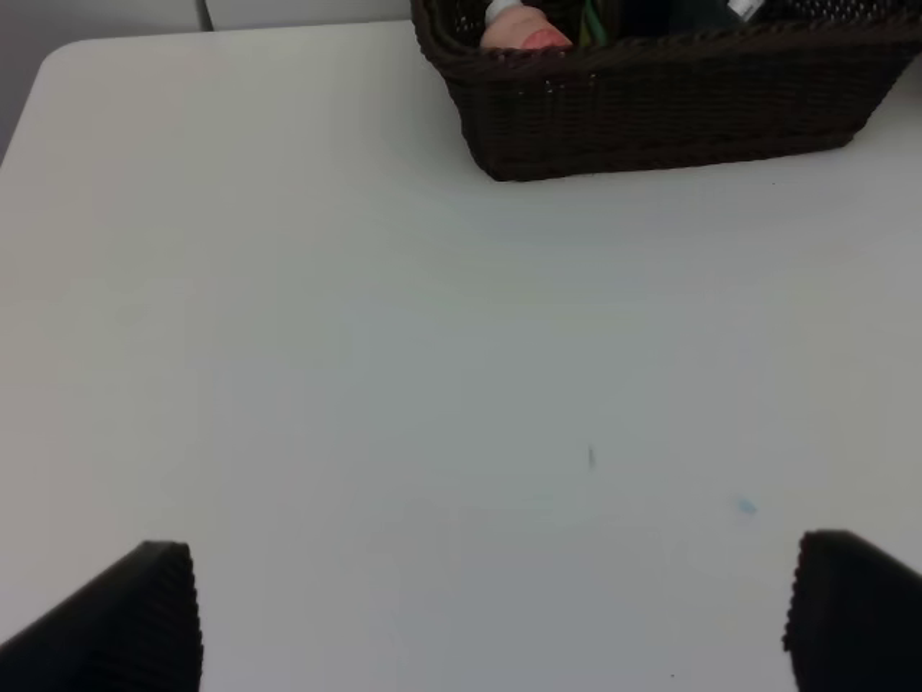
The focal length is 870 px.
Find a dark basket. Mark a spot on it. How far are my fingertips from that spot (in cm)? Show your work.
Where the fingertips would meet: pixel (493, 564), depth ≈ 12.4 cm
Dark basket: pixel (650, 116), depth ≈ 47.2 cm
Forward = object depth - fingertip depth = 47.2 - 12.4 = 34.8 cm
Right of the fingertips ≈ 9.4 cm
Down from the fingertips ≈ -15.6 cm
Total distance = sqrt(forward^2 + right^2 + down^2) = sqrt(34.8^2 + 9.4^2 + (-15.6)^2) = 39.3 cm
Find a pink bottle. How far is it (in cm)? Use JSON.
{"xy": [519, 25], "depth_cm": 49.1}
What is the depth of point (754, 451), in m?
0.41
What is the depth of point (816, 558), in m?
0.11
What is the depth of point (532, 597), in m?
0.36
